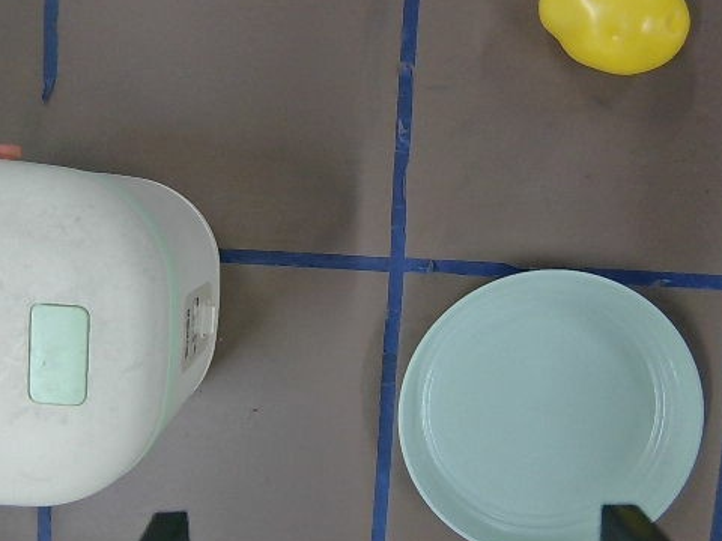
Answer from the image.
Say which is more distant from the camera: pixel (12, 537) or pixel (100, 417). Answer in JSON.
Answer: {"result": "pixel (12, 537)"}
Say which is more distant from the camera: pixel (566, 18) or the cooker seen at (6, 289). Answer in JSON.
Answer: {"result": "pixel (566, 18)"}
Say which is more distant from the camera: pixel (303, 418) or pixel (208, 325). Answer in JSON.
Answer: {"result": "pixel (303, 418)"}
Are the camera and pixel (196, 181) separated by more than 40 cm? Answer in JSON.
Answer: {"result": true}
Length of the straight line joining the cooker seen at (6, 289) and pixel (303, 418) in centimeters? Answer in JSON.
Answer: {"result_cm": 24.9}
